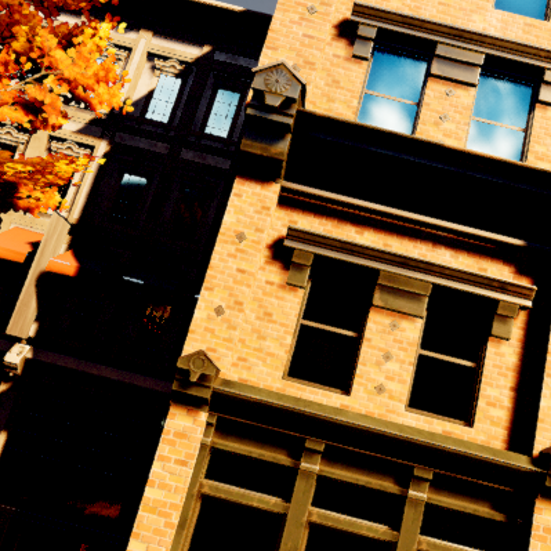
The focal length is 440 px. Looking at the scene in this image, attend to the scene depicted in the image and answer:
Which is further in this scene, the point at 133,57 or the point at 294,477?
the point at 133,57

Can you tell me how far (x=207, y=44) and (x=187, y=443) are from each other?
10.9 meters

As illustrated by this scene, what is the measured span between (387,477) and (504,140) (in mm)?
5668

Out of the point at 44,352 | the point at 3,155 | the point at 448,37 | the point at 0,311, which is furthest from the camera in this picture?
the point at 0,311

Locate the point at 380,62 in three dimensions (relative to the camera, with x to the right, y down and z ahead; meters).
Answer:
(1.80, -3.51, 7.80)

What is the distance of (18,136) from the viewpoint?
12127 millimetres

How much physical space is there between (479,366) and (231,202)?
4431mm

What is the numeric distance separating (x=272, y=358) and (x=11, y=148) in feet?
32.4

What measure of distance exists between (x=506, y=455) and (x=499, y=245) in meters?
3.11

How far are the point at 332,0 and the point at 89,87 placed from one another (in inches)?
164

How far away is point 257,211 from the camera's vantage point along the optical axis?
6.74m

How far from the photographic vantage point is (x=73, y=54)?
6.23 meters

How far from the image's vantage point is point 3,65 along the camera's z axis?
576 cm

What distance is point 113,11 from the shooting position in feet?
42.9

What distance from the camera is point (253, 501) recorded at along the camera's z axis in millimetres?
5621

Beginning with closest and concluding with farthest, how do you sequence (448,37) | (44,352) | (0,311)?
1. (448,37)
2. (44,352)
3. (0,311)

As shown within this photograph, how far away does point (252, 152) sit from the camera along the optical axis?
6.74 meters

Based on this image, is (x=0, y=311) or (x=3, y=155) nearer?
(x=3, y=155)

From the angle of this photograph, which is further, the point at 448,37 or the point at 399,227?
the point at 448,37

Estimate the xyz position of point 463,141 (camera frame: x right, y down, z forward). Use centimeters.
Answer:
(303, -209, 719)

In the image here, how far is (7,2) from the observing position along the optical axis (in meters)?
5.74

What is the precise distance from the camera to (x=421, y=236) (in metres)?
6.83

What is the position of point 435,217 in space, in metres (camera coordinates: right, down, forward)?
(2.54, -0.87, 6.98)
